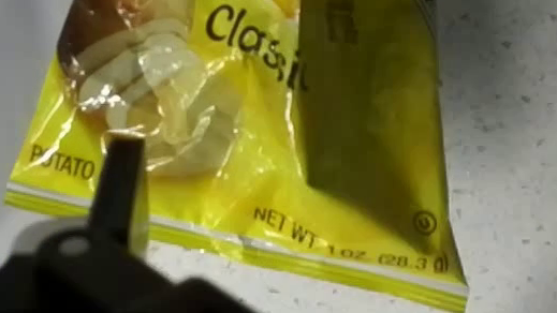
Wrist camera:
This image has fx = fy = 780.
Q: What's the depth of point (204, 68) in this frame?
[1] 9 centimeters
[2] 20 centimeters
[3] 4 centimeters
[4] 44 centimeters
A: [2] 20 centimeters
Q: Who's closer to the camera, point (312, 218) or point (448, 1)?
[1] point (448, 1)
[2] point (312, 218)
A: [2] point (312, 218)
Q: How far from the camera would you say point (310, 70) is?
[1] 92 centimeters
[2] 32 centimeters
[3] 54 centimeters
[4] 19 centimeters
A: [4] 19 centimeters
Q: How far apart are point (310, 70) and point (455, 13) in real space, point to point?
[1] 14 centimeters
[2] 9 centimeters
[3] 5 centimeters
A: [2] 9 centimeters
